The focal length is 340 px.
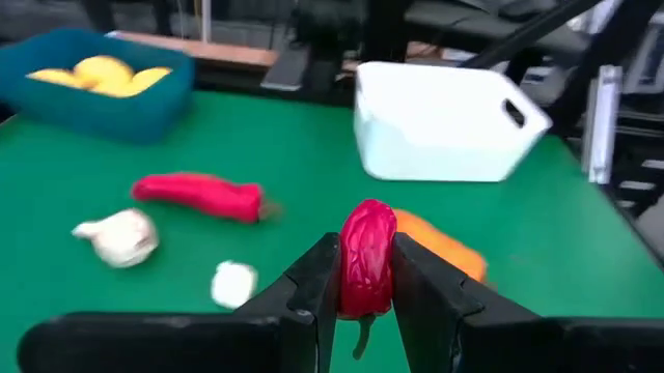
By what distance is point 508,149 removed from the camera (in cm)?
36.1

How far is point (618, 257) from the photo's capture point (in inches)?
13.27

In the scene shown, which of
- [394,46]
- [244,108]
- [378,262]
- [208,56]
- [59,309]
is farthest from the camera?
[394,46]

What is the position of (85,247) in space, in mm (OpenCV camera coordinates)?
(-211, 49, 281)

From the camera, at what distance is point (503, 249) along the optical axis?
330mm

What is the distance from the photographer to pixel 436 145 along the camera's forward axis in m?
0.348

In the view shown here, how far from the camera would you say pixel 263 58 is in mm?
563

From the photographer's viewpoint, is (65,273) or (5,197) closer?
(65,273)

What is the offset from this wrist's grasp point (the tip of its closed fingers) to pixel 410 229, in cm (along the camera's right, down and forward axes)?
(5.6, 1.6, 18.5)

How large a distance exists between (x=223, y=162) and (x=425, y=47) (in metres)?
0.532

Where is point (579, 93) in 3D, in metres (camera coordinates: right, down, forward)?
(0.332, -0.130, 0.452)

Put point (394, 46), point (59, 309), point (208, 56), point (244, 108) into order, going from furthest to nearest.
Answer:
point (394, 46) → point (208, 56) → point (244, 108) → point (59, 309)

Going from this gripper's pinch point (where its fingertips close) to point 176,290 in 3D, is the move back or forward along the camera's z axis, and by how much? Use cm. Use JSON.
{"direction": "forward", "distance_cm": 15.3}

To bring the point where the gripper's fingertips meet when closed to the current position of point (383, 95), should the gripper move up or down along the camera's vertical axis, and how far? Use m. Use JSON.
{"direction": "up", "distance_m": 0.137}

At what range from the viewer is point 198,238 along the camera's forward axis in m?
0.300

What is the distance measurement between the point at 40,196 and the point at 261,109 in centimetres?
26.4

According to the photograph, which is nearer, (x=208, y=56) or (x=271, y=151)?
(x=271, y=151)

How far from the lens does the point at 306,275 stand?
0.242 ft

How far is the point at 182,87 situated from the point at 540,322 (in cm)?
44.8

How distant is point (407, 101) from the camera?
0.437 metres

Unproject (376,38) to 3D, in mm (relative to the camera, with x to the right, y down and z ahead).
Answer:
(89, -327, 724)

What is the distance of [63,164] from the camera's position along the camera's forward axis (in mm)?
350

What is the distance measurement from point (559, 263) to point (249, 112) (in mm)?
406

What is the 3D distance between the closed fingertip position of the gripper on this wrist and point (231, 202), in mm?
213

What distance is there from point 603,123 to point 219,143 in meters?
0.487

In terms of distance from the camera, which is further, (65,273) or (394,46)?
(394,46)

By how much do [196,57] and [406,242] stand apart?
0.540m
